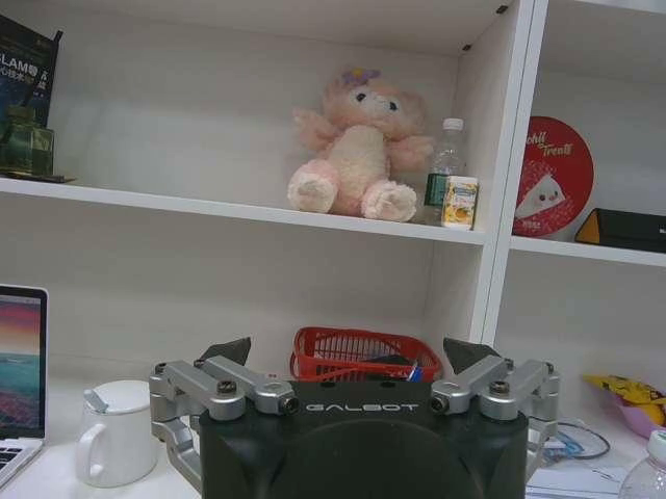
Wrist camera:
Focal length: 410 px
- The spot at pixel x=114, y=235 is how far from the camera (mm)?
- I'd estimate 803 mm.
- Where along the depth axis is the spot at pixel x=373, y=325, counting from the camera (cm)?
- It's about 84 cm away.
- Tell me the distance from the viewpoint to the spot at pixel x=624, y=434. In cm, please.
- It's roughly 77 cm from the lens.
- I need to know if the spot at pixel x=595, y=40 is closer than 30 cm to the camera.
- no
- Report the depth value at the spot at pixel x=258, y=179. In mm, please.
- It's roughly 801 mm from the lens.
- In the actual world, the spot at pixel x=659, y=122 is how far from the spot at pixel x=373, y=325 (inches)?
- My estimate is 28 in.
